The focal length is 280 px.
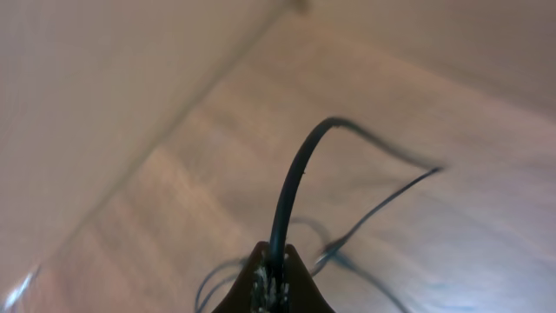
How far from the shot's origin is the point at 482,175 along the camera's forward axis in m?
0.351

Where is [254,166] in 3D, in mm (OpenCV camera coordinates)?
(-37, 14, 444)

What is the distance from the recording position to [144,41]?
16.47 inches

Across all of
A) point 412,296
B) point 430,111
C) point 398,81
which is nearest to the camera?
point 412,296

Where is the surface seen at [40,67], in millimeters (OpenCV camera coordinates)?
(-297, -112, 348)

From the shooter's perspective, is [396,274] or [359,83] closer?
[396,274]

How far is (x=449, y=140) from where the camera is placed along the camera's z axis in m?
0.378

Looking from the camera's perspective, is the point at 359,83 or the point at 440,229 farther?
the point at 359,83

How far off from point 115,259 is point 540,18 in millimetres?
740

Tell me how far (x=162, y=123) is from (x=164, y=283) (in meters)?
0.271

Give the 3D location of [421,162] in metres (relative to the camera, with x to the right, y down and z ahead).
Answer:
(0.192, 0.006, 0.377)

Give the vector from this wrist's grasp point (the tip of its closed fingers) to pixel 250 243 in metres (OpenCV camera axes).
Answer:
(-0.039, 0.088, 0.305)

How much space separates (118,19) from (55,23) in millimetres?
72

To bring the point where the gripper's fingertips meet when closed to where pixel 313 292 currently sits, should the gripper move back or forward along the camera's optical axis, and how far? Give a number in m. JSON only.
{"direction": "back", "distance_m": 0.033}

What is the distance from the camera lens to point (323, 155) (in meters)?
0.420

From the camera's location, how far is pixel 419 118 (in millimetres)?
401

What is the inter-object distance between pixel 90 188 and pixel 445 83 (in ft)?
1.945

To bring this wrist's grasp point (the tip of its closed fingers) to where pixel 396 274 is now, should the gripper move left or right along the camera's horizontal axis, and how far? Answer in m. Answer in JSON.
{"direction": "right", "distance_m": 0.142}

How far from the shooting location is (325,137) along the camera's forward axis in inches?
16.91

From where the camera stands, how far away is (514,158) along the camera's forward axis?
1.140 feet

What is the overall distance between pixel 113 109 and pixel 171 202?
0.172m

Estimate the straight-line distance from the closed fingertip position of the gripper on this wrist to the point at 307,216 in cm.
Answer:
30.3

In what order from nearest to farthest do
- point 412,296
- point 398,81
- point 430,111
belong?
1. point 412,296
2. point 430,111
3. point 398,81

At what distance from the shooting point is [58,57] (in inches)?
14.02

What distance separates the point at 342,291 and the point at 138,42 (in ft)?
1.462

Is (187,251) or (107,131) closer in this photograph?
(187,251)

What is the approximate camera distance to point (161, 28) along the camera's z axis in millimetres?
425
